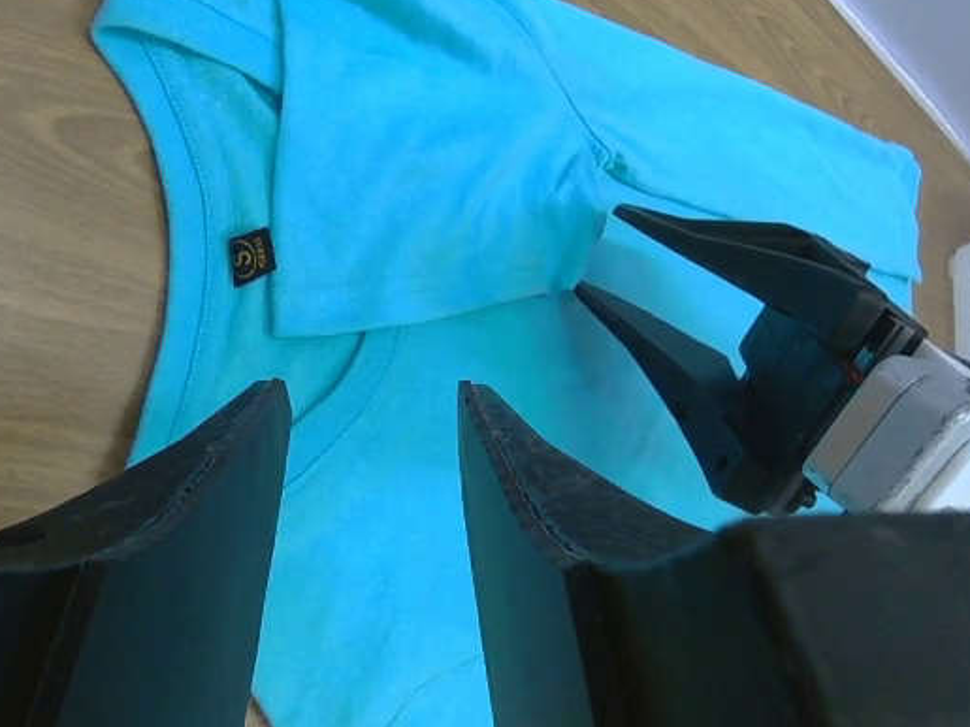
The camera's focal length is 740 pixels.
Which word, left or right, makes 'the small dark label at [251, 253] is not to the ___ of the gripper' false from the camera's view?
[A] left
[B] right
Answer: [A] left
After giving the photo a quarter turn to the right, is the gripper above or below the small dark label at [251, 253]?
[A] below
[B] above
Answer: [A] below
